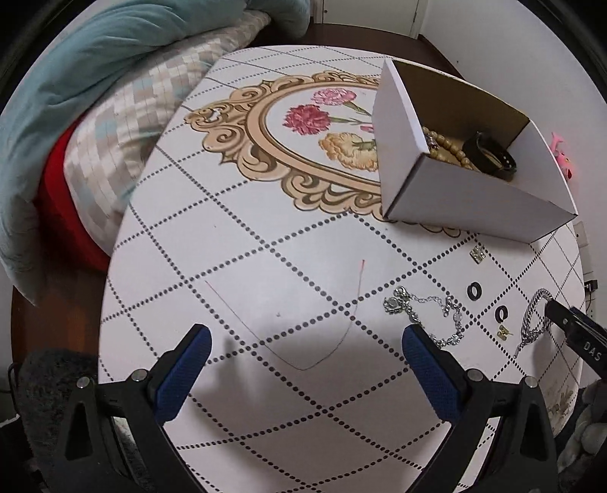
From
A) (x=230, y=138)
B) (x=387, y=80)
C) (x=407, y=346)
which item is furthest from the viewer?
(x=230, y=138)

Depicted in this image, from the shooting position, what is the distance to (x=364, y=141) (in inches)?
7.21

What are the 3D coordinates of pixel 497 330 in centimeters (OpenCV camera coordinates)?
(15.4, 5.9, 13.3)

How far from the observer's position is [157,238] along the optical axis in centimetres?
15.6

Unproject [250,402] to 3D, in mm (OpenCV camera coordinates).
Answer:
(-35, 91, 124)

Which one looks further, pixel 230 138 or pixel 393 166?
pixel 230 138

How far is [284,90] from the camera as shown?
20.8 centimetres

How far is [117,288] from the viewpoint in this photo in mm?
144

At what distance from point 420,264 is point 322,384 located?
0.340 feet

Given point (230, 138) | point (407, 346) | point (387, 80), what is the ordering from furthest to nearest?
point (230, 138) → point (387, 80) → point (407, 346)

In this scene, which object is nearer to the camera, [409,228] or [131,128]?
[409,228]

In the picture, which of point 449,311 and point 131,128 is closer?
point 449,311

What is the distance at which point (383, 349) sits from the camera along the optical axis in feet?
0.439

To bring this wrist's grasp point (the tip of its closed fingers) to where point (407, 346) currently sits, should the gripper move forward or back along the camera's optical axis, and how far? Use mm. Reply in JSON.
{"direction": "back", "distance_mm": 25}

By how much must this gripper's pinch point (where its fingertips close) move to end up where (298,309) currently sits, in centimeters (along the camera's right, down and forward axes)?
(-0.4, -0.3, 1.1)

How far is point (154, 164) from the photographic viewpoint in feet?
0.588

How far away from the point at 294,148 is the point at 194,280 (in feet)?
0.429

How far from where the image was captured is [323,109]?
7.75 inches

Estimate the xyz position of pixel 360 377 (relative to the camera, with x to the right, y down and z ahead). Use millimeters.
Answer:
(34, 75, 129)

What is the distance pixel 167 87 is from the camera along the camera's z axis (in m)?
0.215

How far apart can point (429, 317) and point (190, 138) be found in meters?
0.258

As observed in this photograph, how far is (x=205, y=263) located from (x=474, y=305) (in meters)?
0.200

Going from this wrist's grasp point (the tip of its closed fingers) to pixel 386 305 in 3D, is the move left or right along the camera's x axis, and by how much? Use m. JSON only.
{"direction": "right", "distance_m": 0.052}

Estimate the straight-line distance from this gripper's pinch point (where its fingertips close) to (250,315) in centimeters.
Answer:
3.6

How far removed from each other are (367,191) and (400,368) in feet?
0.421

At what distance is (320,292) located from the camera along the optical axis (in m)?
0.145

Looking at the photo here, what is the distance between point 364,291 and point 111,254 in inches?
12.80
